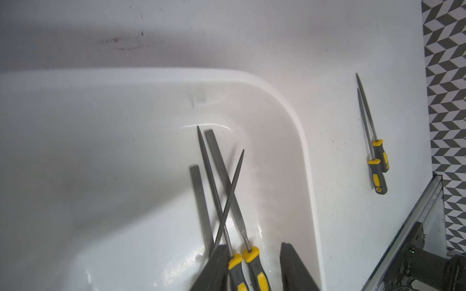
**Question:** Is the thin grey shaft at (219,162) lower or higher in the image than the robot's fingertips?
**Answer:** Higher

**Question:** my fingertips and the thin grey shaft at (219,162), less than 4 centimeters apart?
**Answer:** No

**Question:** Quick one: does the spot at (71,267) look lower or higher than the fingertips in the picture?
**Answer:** Lower

